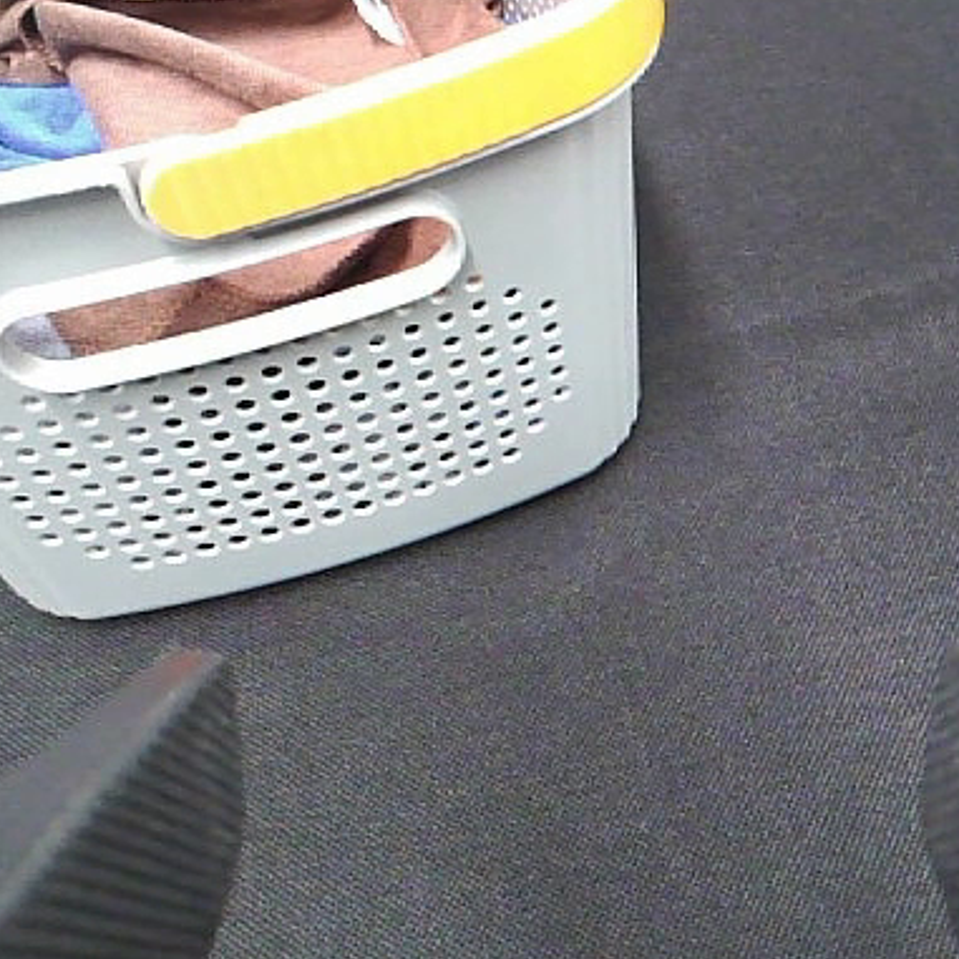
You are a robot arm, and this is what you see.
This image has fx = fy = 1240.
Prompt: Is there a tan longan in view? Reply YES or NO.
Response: NO

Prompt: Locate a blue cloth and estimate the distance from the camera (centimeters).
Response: (1,124), 48.2 cm

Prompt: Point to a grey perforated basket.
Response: (305,416)

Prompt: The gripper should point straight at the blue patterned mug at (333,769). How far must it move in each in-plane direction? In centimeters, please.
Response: not found

